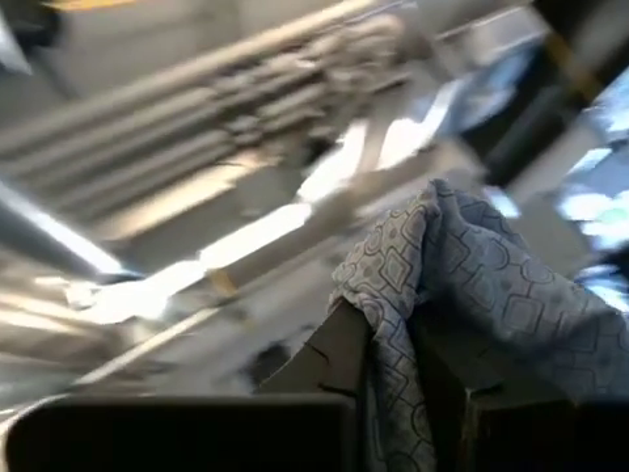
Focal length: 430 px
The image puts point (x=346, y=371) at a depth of 6.5 cm.
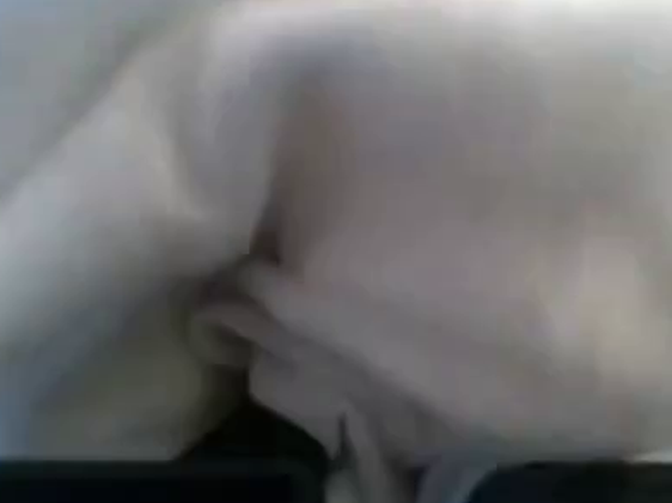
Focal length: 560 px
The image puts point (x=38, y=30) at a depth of 10.9 cm.
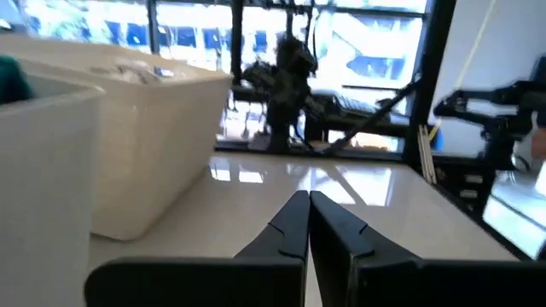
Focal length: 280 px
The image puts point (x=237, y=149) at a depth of 74.0 cm.
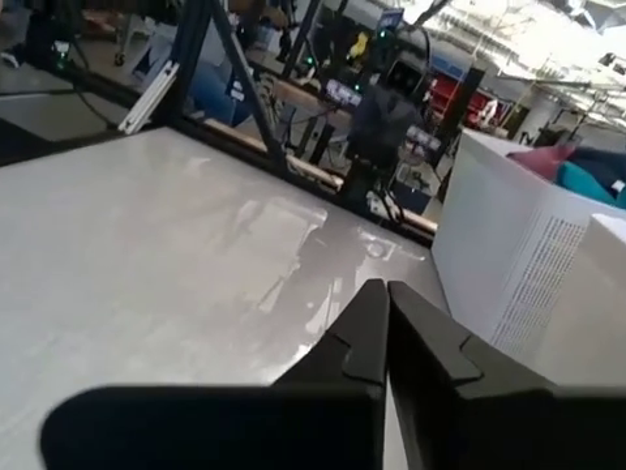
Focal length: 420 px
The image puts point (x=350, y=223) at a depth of 72.8 cm.
